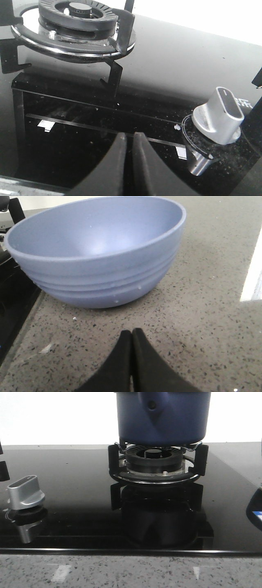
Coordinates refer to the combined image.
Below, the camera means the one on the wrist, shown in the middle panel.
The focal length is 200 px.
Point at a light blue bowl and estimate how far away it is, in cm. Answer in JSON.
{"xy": [103, 257], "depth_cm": 11.6}
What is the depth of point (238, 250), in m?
0.256
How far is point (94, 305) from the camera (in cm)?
15.7
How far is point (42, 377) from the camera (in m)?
0.141
